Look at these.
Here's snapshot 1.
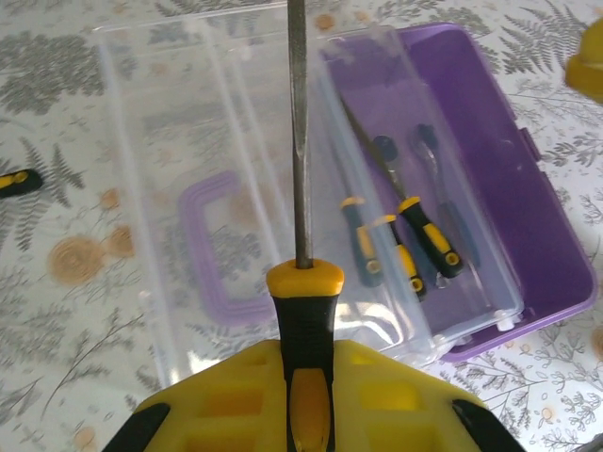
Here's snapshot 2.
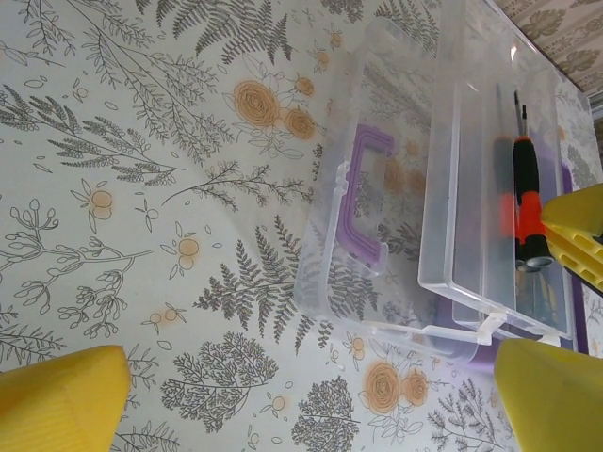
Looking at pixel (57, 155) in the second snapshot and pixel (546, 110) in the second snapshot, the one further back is pixel (546, 110) in the second snapshot.
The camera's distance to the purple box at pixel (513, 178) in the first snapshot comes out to 32.0 cm.
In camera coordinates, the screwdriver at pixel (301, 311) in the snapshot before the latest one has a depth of 7.8 cm.
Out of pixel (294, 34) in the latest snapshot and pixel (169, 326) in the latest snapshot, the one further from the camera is pixel (294, 34) in the latest snapshot.
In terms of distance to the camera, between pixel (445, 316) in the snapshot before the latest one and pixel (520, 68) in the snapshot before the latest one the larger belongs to pixel (520, 68) in the snapshot before the latest one.
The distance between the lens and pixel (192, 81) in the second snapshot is 26.4 cm.
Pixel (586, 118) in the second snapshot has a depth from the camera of 75.0 cm.
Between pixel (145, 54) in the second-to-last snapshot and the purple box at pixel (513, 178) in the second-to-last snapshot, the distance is 30.3 cm.
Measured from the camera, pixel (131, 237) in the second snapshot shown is 21.9 cm away.
